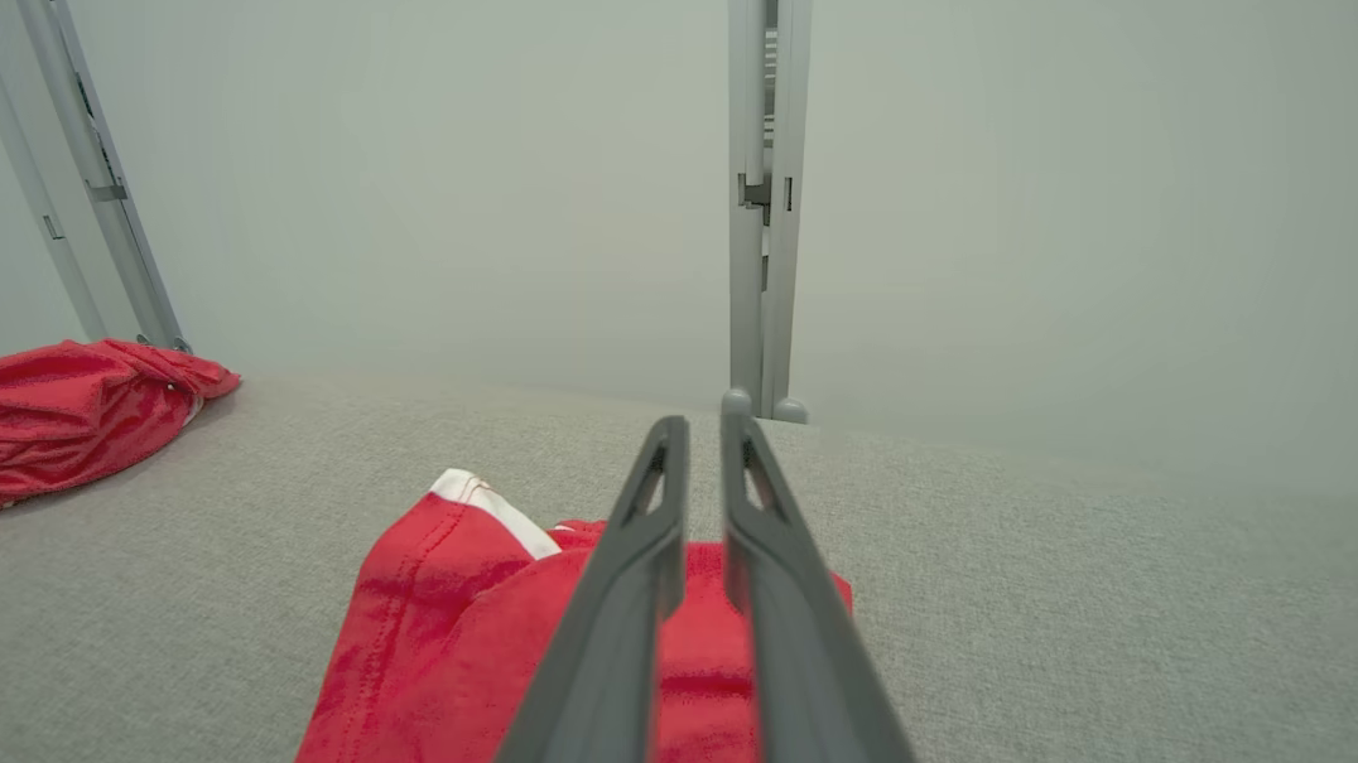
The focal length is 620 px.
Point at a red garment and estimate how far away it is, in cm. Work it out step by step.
Pixel: (62, 411)
Opposite edges: (13, 354), (64, 488)
Span in pixels = sqrt((64 - 13)^2 + (488 - 354)^2) = 143 px
True span: about 8.8 cm
Distance = focal length * true span / span in pixels = 620 * 8.8 / 143 = 38.2 cm
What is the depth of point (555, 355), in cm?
84.6
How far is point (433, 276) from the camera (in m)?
0.853
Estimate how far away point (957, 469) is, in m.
0.394
